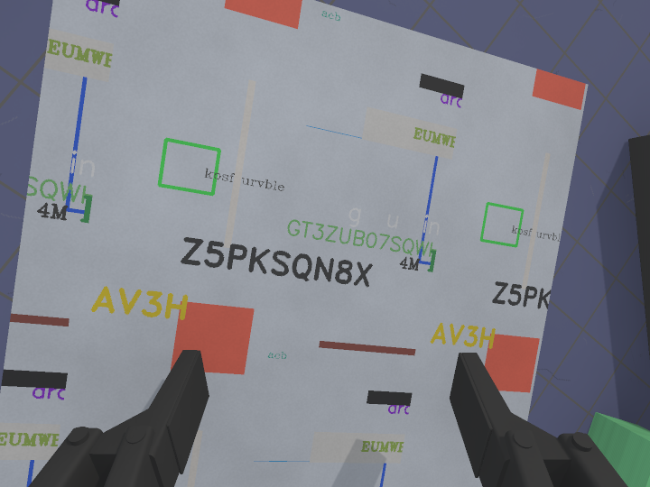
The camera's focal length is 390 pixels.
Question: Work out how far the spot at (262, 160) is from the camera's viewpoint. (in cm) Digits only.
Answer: 14.5

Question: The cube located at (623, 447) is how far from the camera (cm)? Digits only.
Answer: 17.5

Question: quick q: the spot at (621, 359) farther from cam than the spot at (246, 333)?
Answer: yes

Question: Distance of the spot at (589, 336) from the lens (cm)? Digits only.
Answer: 18.7

